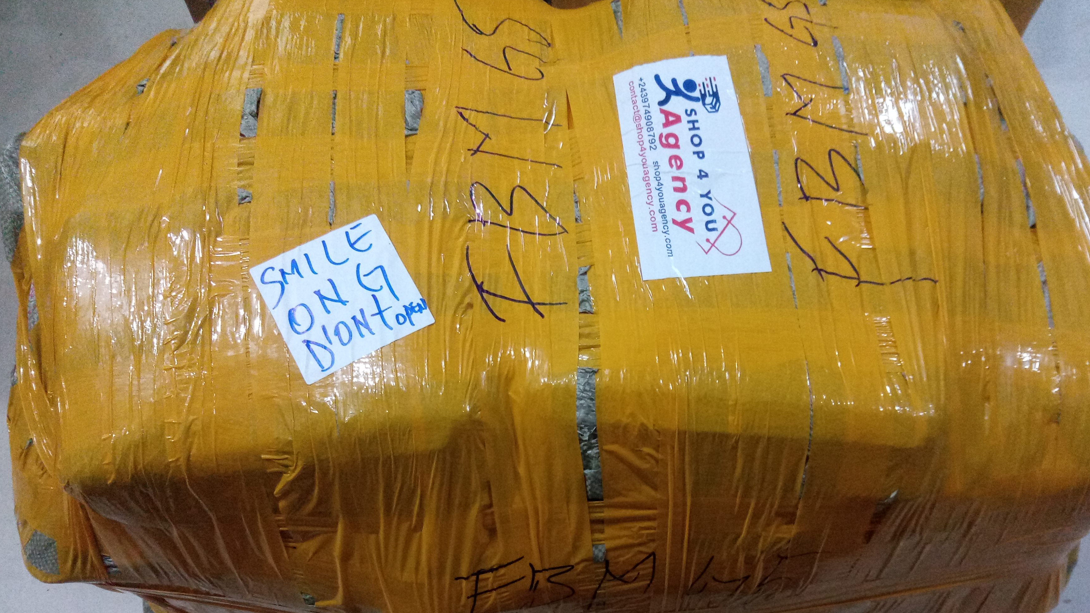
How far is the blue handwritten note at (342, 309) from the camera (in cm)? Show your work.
Edges: (278, 328), (403, 264)
Real size: about 10.6 cm
Size in the image = sqrt((403 - 278)^2 + (328 - 264)^2) = 140 px
Focal length: about 1040 px
Depth = focal length * real size / size in the image = 1040 * 10.6 / 140 = 78.7 cm
